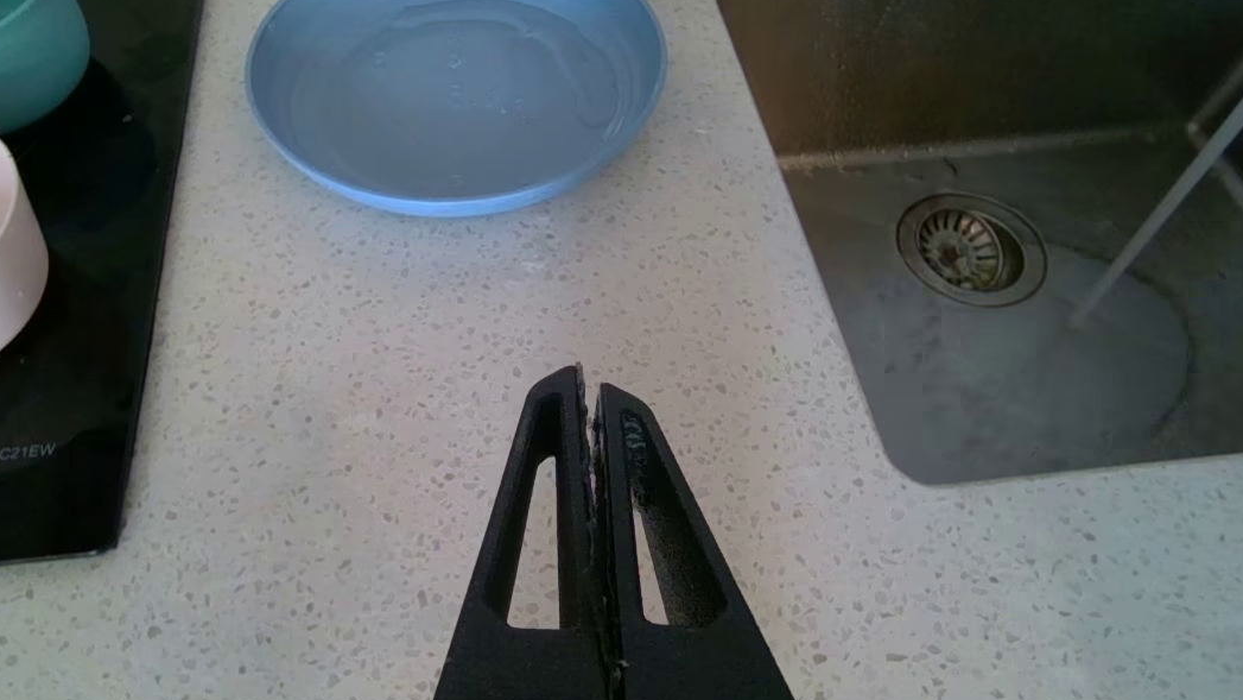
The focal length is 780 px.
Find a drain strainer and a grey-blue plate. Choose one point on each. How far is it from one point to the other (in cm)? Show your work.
Drain strainer: pixel (971, 246), depth: about 63.2 cm
Grey-blue plate: pixel (449, 101), depth: about 39.4 cm
Difference in the image plane: about 40.8 cm
Depth difference = 63.2 - 39.4 = 23.8 cm
Total distance = sqrt(difference in the image plane^2 + depth difference^2) = sqrt(40.8^2 + 23.8^2) = 47.2 cm
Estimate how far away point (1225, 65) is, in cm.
64.2
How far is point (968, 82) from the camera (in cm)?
62.6
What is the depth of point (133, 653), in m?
0.269
